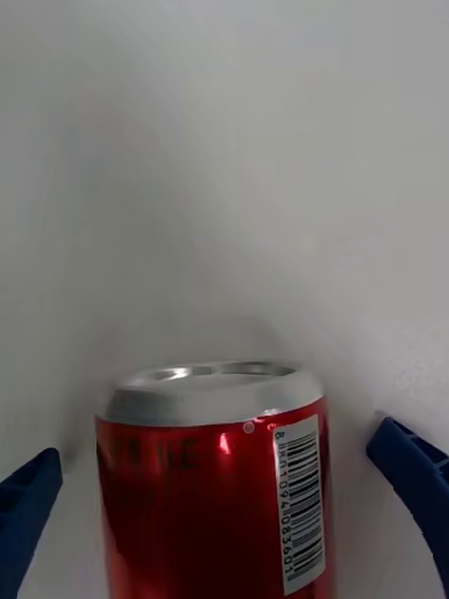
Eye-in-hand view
Estimate the camera's range to pixel (x=379, y=57).
13.7 centimetres.

Estimate the camera's range to the can at (x=217, y=537).
8.7 centimetres.

Estimate the camera's range to pixel (x=144, y=50).
14.1 centimetres.

Estimate the camera's range to pixel (x=381, y=551).
13.6 centimetres.

Estimate the camera's range to pixel (x=109, y=121).
14.1 centimetres.

Estimate the camera's range to pixel (x=192, y=94).
14.0 centimetres.

I'd like the distance from the camera to pixel (x=414, y=411).
13.6 centimetres.

Estimate the camera's range to pixel (x=40, y=326).
14.2 centimetres.

